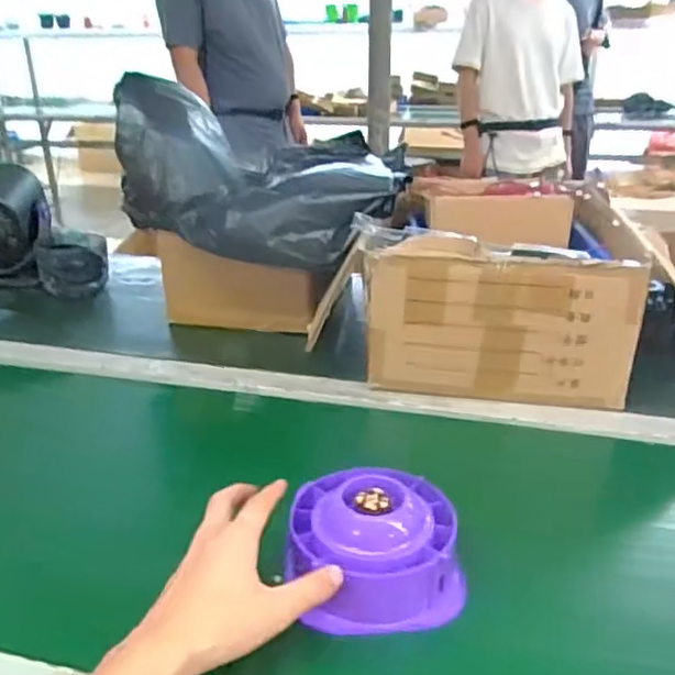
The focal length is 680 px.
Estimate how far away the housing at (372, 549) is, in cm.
52.1
